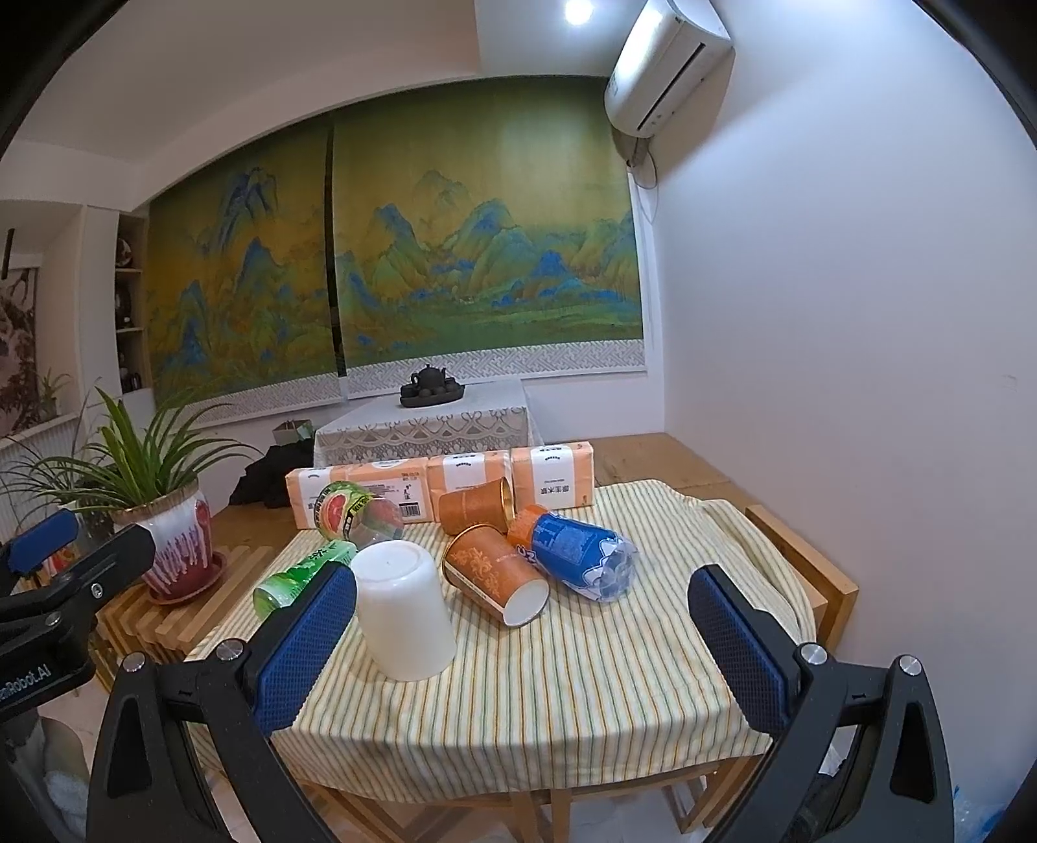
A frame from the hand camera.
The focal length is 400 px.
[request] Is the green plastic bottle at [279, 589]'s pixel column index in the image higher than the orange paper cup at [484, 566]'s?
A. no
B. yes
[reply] A. no
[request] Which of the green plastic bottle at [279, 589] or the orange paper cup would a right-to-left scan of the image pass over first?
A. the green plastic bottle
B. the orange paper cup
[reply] B. the orange paper cup
